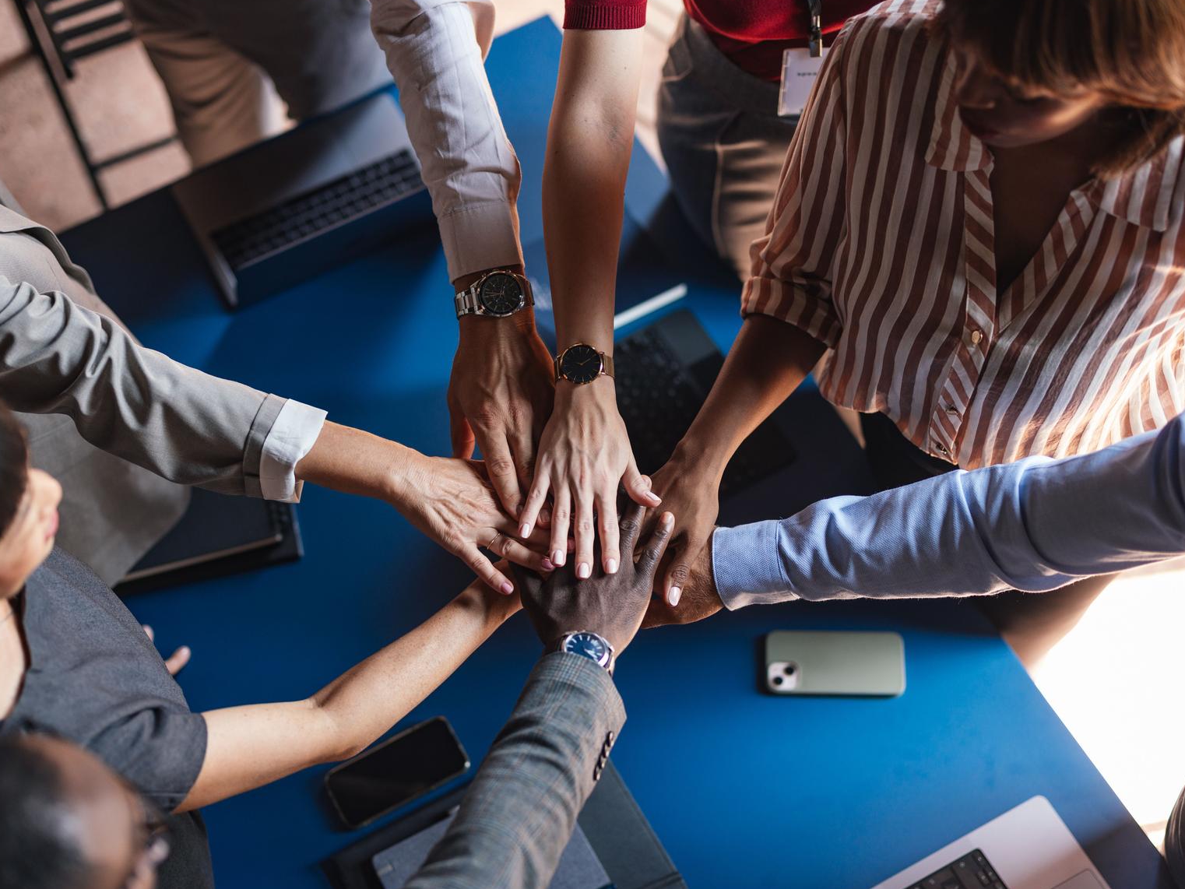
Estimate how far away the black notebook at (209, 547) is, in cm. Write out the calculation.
Edge pixels: (116, 587), (302, 549)
Actual size across the view ≈ 30.7 cm
Size in the image = √((302 − 116)² + (587 − 549)²) = 190 px
Focal length ≈ 1040 px
Depth = focal length × actual size ÷ size in the image = 1040 × 30.7 ÷ 190 = 168.0 cm
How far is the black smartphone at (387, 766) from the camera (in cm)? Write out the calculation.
Edge pixels: (329, 805), (459, 740)
Actual size across the view ≈ 20.8 cm
Size in the image = √((459 − 329)² + (805 − 740)²) = 145 px
Depth = focal length × actual size ÷ size in the image = 1040 × 20.8 ÷ 145 = 149.2 cm
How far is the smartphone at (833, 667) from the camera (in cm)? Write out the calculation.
Edge pixels: (760, 662), (905, 664)
Actual size across the view ≈ 21.2 cm
Size in the image = √((905 − 760)² + (664 − 662)²) = 145 px
Depth = focal length × actual size ÷ size in the image = 1040 × 21.2 ÷ 145 = 152.1 cm
